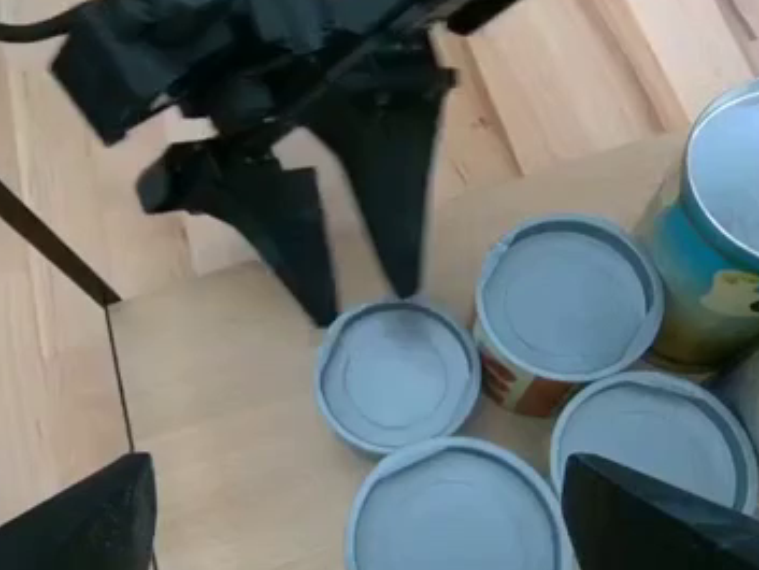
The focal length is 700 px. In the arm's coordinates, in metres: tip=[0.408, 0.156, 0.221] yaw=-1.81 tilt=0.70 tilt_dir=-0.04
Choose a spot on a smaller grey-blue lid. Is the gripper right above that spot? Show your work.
Smaller grey-blue lid: at (454, 545)
Spot straight below the gripper: (400, 535)
Error right in the image ≈ 0.016 m
Error up in the image ≈ -0.003 m
Image right, in the arm's axes = (cos(yaw), sin(yaw)) = (cos(-1.81), sin(-1.81)) = (-0.237, -0.972)
Image up, in the arm's axes = (-sin(yaw), cos(yaw)) = (0.972, -0.237)
Move = error right * image right + error up * image up = 0.016 * (-0.237, -0.972) + (-0.003) * (0.972, -0.237) = (-0.007, -0.015) m
Target = tip + move = (0.408, 0.156) + (-0.007, -0.015) = (0.401, 0.141) m
Distance to move = sqrt((-0.007)^2 + (-0.015)^2) = 0.017 m
Lined up (within 0.02 m)? 0.017 < 0.02, so yes
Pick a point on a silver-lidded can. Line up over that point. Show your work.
Silver-lidded can: at (570, 289)
Spot straight below the gripper: (400, 535)
Error right in the image ≈ 0.065 m
Error up in the image ≈ 0.091 m
Image right, in the arm's axes = (cos(yaw), sin(yaw)) = (cos(-1.81), sin(-1.81)) = (-0.237, -0.972)
Image up, in the arm's axes = (-sin(yaw), cos(yaw)) = (0.972, -0.237)
Move = error right * image right + error up * image up = 0.065 * (-0.237, -0.972) + 0.091 * (0.972, -0.237) = (0.073, -0.085) m
Target = tip + move = (0.408, 0.156) + (0.073, -0.085) = (0.481, 0.071) m
Distance to move = sqrt(0.073^2 + (-0.085)^2) = 0.112 m
Lined up to begin with (within 0.02 m)? 0.112 >= 0.02, so no
